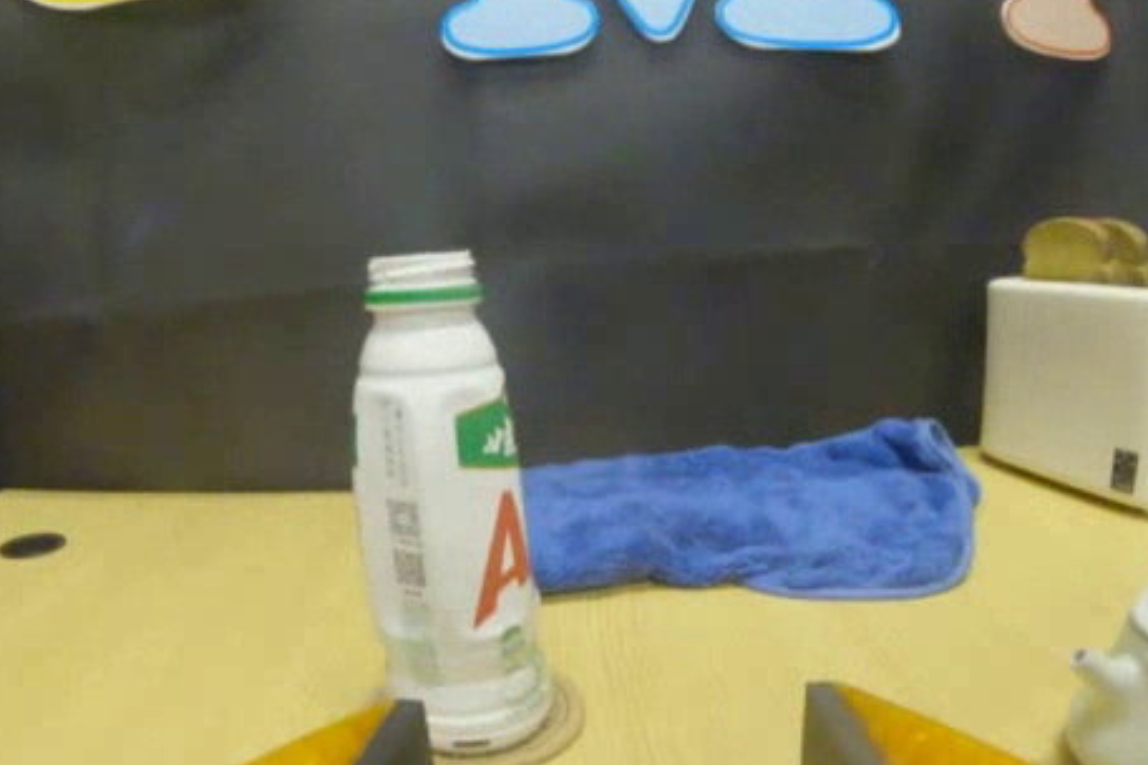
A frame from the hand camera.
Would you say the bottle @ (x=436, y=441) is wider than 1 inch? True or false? true
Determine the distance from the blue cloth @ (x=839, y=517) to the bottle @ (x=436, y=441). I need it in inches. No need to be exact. It comes to 12 inches.
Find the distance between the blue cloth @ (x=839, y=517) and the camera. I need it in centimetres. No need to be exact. Depth: 46 centimetres.
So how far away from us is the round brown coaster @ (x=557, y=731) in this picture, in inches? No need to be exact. The camera is 11 inches from the round brown coaster @ (x=557, y=731).
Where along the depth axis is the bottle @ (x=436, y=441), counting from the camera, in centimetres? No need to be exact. 25 centimetres.
